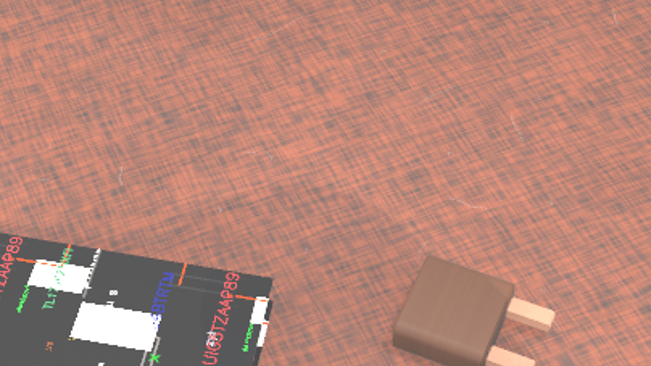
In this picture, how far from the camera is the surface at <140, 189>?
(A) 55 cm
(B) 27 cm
A
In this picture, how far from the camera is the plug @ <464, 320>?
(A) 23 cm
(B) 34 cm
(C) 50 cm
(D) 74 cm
C
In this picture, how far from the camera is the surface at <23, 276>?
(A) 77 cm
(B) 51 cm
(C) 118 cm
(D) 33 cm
B
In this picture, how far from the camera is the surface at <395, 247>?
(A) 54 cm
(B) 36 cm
A
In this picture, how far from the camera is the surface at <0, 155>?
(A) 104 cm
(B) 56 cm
B
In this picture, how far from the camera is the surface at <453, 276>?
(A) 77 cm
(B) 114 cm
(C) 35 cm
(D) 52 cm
D
